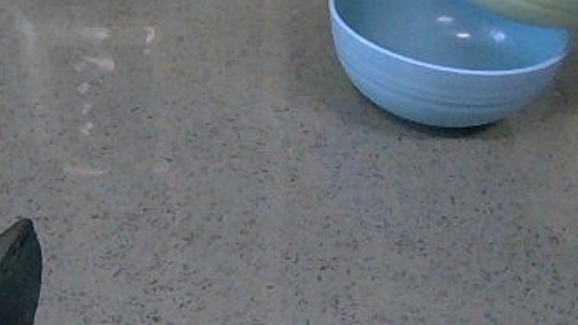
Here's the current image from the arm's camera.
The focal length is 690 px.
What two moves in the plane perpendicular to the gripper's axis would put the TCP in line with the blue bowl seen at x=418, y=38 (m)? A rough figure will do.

It's 0.10 metres to the right and 0.12 metres down.

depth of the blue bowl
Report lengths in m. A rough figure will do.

About 0.44 metres.

